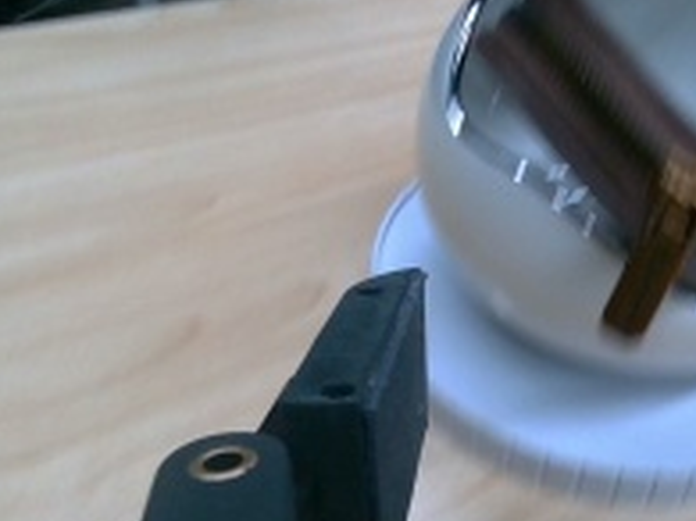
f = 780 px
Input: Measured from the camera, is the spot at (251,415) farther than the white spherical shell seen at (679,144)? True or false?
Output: true
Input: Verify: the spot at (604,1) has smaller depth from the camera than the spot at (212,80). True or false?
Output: true
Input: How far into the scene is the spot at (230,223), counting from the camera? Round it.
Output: 31cm
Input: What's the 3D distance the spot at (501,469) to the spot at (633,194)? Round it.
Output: 10cm
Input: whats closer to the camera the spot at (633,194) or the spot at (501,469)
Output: the spot at (633,194)
